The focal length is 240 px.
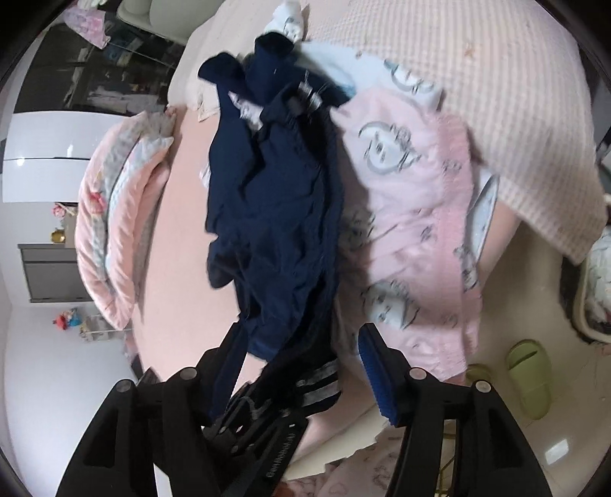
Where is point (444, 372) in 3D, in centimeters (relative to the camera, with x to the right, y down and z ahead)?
(8.4, 6.3, 12.9)

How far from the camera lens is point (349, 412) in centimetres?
18.9

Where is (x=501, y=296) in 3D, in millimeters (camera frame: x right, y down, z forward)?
(426, 53, 424)

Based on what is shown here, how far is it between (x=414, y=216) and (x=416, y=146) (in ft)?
0.13

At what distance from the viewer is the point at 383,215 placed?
138mm

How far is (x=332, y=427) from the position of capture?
0.661ft

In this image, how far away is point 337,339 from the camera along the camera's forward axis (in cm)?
17.9

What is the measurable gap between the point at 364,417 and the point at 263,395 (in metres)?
0.09

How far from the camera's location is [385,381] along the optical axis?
7.7 centimetres

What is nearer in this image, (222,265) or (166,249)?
(222,265)

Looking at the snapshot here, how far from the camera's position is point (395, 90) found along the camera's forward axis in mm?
97

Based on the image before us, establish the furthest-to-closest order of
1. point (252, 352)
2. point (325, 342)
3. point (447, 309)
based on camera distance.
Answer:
point (252, 352) > point (325, 342) > point (447, 309)

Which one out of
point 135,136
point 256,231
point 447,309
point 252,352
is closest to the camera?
point 447,309

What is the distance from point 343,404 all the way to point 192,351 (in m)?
0.38

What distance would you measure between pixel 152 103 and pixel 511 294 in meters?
2.19

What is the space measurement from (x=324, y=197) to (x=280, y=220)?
0.05 m

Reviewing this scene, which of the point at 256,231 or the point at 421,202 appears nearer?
the point at 421,202

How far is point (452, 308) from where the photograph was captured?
121mm

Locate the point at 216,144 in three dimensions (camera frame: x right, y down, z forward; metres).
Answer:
(-0.115, -0.155, 0.251)

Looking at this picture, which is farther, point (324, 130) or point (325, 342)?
point (325, 342)

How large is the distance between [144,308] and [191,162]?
0.72m

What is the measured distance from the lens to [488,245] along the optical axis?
4.60 inches

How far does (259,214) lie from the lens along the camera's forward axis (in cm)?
20.7
